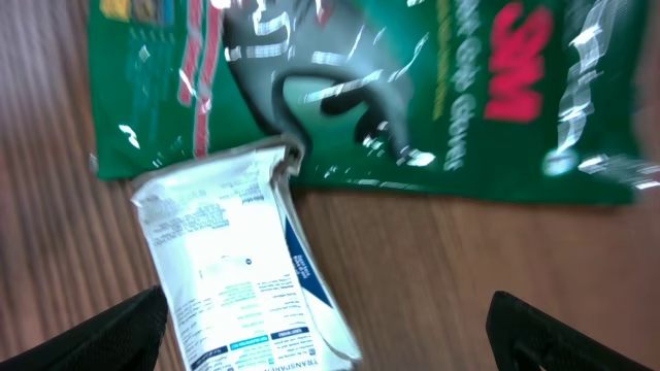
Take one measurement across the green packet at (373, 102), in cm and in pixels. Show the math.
Physical size ~ 28.5 cm
Opposite edges: (92, 102), (633, 102)
Apparent size = 633 - 92 = 541 px
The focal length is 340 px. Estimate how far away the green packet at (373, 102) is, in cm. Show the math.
Depth = focal length * physical size / apparent size = 340 * 28.5 / 541 = 17.9 cm
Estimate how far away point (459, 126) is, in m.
0.172
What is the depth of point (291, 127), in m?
0.163
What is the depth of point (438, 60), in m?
0.167
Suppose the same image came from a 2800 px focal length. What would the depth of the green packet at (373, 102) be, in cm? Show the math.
Depth = focal length * physical size / apparent size = 2800 * 28.5 / 541 = 147.5 cm
